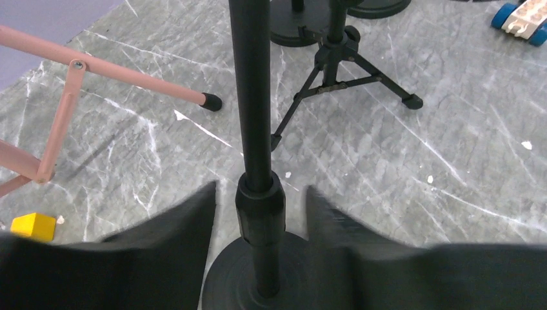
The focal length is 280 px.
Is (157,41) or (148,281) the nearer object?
(148,281)

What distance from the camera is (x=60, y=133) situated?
25.7cm

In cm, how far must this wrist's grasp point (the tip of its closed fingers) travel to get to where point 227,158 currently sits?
17.5

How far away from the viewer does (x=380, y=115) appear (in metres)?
0.319

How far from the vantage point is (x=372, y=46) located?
1.217 feet

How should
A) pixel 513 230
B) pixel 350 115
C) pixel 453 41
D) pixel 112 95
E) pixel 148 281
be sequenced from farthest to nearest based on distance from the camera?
pixel 112 95, pixel 453 41, pixel 350 115, pixel 513 230, pixel 148 281

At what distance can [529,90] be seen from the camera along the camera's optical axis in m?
0.309

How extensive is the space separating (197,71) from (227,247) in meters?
0.251

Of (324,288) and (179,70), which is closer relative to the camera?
(324,288)

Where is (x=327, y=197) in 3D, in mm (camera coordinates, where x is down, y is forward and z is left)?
(41, 282, -55)

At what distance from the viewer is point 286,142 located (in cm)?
31.8

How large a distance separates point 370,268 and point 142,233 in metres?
0.065

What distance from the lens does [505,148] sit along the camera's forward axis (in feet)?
0.924

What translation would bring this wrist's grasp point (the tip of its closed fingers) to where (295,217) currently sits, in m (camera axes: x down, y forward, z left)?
(0.043, 0.127, -0.029)

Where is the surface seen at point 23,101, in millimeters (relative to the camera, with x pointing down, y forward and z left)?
(-81, 408, 369)

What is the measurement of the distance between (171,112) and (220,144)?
0.294ft

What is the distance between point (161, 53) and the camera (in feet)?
1.375

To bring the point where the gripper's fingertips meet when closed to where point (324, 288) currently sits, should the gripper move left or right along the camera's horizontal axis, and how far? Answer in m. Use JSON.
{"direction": "right", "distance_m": 0.021}

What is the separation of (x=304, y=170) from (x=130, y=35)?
0.372 metres

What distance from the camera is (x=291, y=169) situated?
11.86 inches

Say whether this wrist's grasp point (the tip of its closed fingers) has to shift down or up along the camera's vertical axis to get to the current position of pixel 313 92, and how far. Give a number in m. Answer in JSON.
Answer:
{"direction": "up", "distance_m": 0.088}

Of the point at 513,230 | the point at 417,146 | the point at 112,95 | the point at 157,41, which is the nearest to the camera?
the point at 513,230

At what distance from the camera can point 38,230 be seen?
28.4cm

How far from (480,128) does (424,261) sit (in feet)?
1.094

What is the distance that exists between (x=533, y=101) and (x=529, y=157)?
0.241 feet

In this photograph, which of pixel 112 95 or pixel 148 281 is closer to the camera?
pixel 148 281

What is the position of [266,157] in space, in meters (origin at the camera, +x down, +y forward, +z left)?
(0.000, 0.113, 0.003)
